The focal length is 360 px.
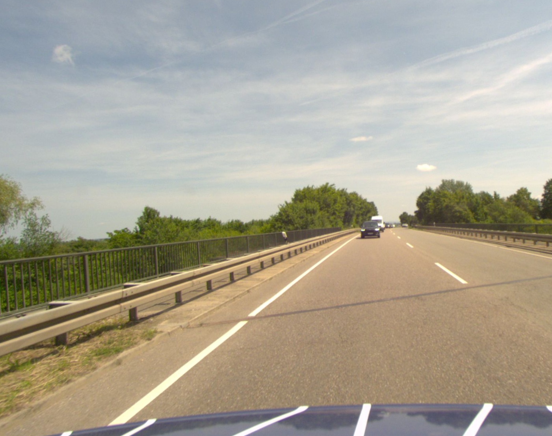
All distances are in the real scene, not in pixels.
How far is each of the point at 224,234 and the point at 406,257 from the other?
51253 millimetres

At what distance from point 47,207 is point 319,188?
1390 inches

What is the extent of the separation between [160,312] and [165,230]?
4058 cm

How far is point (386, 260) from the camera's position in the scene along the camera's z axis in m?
15.7

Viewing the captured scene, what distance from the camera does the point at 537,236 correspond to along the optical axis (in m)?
16.6

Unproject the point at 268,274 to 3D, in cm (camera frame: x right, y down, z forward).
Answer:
(-8, 184, 1211)

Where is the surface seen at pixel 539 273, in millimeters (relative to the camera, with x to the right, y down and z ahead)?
(8334, 1774, 9687)

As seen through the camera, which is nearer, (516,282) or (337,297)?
(337,297)

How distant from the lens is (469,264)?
12.8 metres

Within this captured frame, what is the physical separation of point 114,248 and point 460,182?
61599 mm

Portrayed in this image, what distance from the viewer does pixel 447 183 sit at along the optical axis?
7262 cm

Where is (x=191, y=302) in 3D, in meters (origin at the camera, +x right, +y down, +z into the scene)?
(-1.66, 1.81, 8.36)

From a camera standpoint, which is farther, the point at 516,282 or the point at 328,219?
the point at 328,219

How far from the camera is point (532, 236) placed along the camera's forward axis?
17331mm

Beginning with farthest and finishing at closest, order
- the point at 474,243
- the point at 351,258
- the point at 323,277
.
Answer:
the point at 474,243 → the point at 351,258 → the point at 323,277

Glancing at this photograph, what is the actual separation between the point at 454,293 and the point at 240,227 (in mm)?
69693

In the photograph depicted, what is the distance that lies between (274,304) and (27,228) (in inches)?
1633

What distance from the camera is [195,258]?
13.1 meters

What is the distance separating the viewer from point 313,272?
12.2m

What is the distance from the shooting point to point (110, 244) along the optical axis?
50.2 meters

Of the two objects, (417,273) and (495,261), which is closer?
(417,273)

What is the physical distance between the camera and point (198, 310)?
24.8 feet

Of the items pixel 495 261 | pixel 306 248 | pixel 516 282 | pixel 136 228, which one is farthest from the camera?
pixel 136 228
